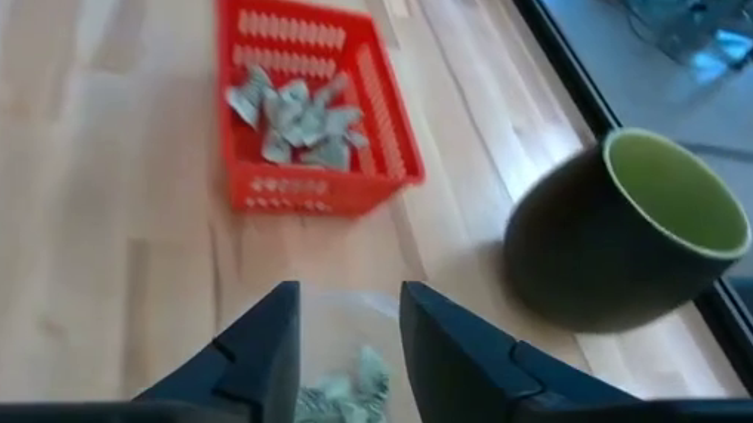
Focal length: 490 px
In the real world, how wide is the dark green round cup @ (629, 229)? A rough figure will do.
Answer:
about 12 centimetres
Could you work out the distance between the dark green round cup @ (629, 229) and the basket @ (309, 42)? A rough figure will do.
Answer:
about 24 centimetres
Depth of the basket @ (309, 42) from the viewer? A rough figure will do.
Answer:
about 35 centimetres
